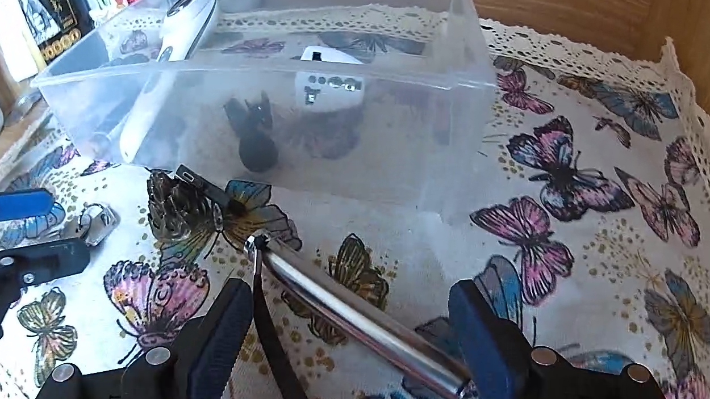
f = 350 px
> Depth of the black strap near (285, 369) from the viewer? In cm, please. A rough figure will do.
12 cm
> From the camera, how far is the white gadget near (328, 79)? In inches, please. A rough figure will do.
5 in
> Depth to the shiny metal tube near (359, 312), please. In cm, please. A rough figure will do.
12 cm
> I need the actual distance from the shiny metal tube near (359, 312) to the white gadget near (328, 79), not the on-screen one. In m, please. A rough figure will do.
0.08 m
